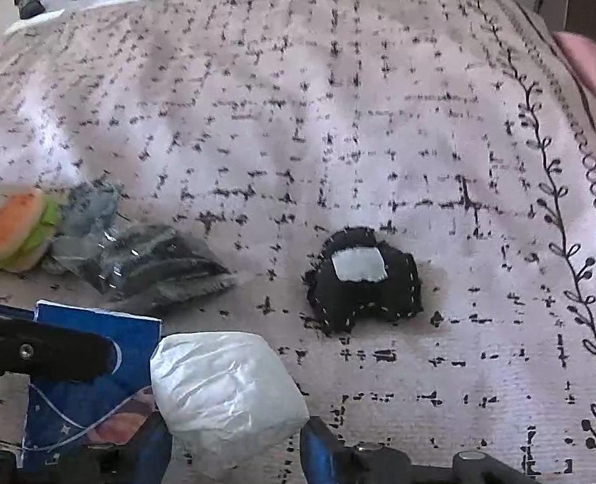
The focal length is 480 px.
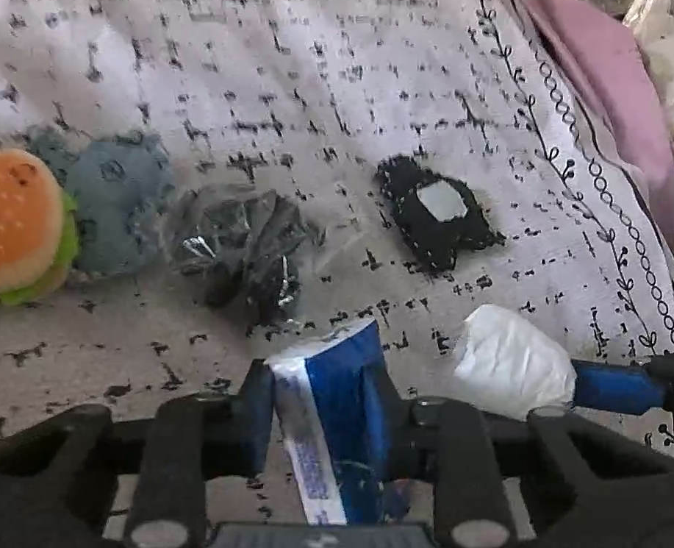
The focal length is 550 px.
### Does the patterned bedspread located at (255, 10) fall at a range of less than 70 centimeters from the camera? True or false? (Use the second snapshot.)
true

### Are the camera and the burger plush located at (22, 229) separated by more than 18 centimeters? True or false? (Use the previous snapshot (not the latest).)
true

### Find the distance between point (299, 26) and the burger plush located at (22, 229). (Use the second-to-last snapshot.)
30.9 centimeters

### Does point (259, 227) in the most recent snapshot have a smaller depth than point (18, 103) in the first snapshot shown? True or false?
true

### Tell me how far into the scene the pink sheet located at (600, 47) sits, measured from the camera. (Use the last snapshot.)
45.1 centimeters

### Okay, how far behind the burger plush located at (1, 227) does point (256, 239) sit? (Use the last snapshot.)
3.8 centimeters

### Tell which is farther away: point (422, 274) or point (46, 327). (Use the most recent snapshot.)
point (422, 274)

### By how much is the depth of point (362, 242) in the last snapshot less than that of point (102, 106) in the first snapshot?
11.8 centimeters

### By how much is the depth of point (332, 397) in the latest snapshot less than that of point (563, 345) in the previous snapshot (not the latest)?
6.2 centimeters

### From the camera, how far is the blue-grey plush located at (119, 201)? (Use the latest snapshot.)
18.9 centimeters

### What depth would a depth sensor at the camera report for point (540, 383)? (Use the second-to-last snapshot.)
19.3 centimeters

